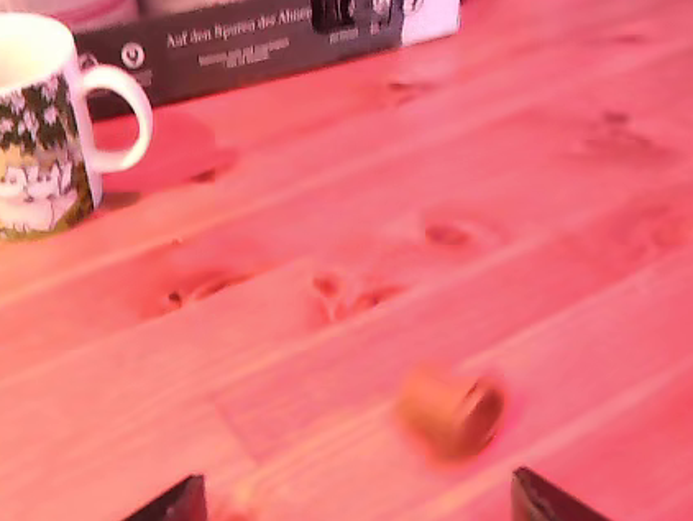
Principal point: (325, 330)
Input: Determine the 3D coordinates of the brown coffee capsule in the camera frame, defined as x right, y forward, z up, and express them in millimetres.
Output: (49, 284, -31)
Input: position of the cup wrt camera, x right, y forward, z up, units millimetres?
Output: (-137, 316, 87)
